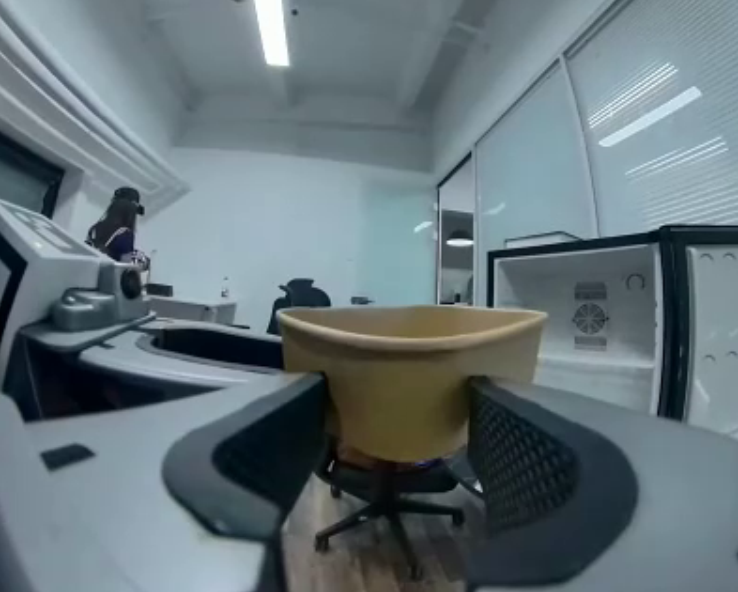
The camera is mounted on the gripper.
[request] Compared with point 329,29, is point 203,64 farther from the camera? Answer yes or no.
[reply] yes
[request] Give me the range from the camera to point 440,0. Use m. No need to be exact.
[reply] 1.4 m
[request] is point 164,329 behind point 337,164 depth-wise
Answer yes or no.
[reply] no
